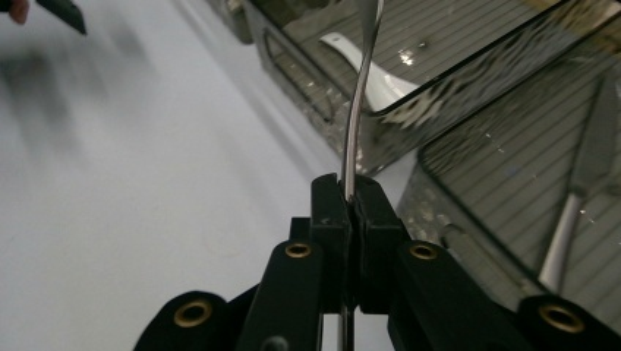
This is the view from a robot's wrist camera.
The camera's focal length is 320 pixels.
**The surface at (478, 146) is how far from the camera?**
9.1 in

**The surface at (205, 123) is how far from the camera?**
10.4 in

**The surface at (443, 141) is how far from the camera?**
6.1 in

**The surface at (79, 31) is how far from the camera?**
10.5 in

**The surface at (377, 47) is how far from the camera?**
11.3 in

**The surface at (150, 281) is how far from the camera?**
8.3 in

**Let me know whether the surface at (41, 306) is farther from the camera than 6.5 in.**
yes

